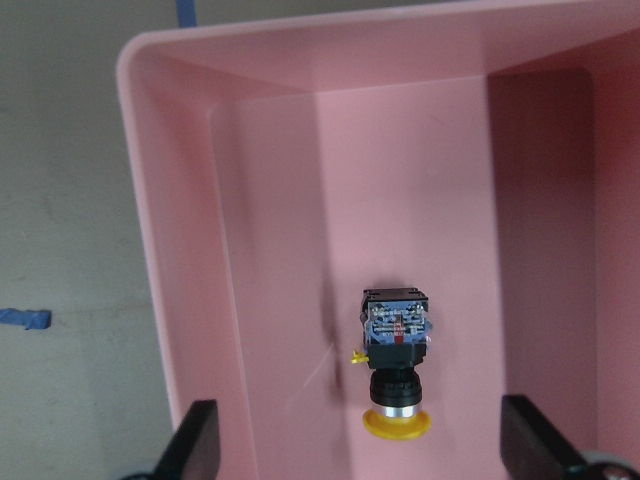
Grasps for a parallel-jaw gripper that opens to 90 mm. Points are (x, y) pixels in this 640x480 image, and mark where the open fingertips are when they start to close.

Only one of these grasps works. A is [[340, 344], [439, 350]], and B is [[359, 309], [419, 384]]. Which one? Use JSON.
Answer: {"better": "A", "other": "too_narrow"}

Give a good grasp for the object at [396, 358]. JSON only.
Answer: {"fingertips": [[342, 353], [436, 350]]}

